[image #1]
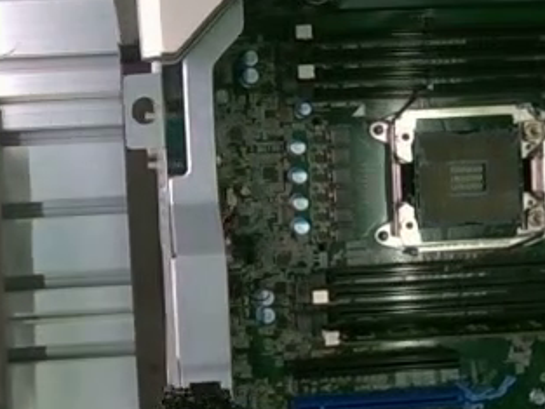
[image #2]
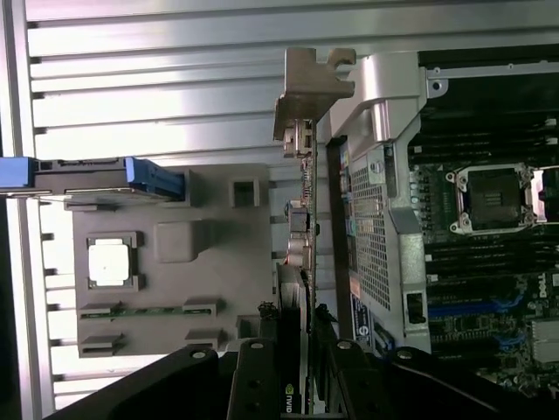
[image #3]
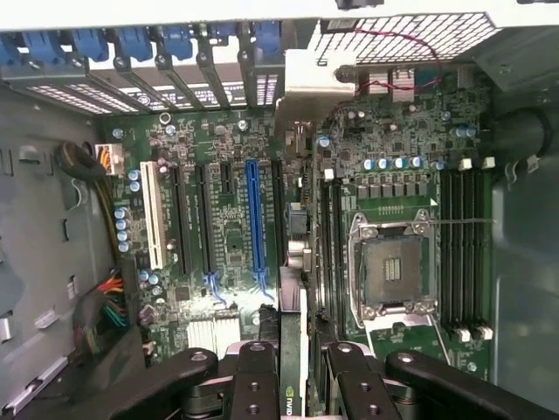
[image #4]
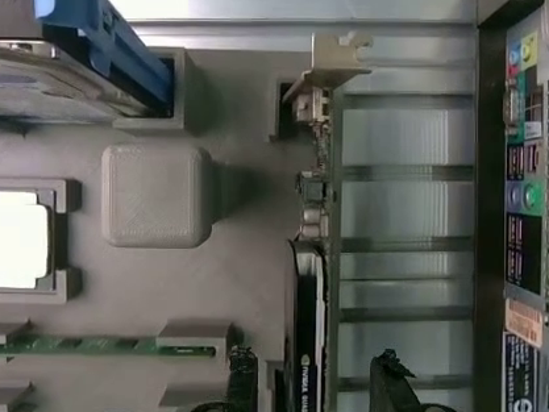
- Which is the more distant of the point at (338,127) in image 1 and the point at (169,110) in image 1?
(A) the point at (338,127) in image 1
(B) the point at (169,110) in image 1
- A
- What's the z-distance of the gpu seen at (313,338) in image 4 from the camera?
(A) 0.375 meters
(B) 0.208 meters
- B
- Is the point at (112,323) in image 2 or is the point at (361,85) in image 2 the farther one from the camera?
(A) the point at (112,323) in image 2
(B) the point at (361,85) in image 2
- A
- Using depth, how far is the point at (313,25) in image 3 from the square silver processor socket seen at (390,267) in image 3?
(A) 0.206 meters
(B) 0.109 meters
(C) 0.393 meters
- A
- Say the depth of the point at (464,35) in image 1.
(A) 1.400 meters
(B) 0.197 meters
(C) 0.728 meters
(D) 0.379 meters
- D
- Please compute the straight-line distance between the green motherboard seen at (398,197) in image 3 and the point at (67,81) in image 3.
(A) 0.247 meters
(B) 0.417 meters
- A
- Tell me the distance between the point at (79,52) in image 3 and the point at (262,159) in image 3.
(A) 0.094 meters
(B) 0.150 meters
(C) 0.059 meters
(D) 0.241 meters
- B
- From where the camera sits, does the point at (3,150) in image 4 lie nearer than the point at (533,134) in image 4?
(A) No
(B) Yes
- A
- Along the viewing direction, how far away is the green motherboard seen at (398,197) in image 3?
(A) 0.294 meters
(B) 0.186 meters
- A
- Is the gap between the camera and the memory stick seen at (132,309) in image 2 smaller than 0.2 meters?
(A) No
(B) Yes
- A
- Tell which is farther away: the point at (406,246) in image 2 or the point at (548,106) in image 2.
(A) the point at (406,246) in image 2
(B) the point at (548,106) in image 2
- B
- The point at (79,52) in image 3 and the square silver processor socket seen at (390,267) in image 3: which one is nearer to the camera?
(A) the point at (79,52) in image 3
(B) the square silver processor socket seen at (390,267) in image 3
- A
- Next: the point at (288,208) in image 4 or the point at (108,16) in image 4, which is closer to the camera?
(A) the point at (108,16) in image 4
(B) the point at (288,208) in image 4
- A
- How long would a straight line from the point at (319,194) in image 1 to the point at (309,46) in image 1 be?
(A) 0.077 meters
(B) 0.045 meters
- A
